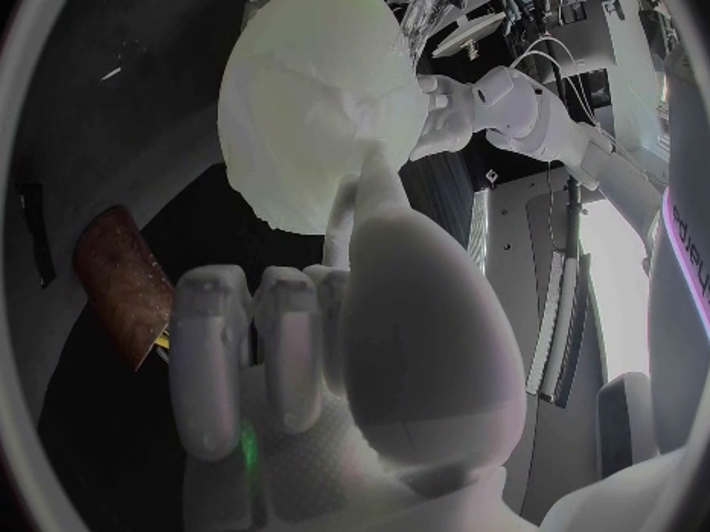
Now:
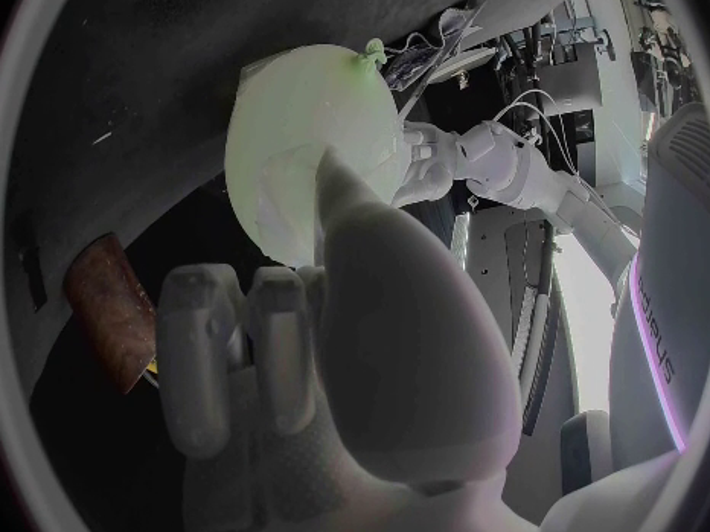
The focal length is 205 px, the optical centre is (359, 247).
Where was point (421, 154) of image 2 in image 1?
[437, 103]
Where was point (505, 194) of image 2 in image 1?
[526, 143]
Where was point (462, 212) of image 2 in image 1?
[481, 188]
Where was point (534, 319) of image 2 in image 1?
[563, 284]
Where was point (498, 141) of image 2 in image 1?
[517, 83]
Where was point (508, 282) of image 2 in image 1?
[531, 255]
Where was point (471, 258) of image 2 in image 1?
[492, 235]
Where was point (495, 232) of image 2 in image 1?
[516, 205]
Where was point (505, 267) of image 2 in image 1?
[527, 240]
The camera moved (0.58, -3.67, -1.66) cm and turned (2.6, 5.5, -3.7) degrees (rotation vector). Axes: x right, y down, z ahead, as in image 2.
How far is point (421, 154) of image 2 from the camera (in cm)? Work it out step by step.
Match in image 1: (437, 103)
Lens distortion: too large to triangulate
Estimated depth ~ 29.1 cm
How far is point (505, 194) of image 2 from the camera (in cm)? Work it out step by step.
Match in image 1: (526, 143)
Lens distortion: too large to triangulate
Estimated depth ~ 31.5 cm
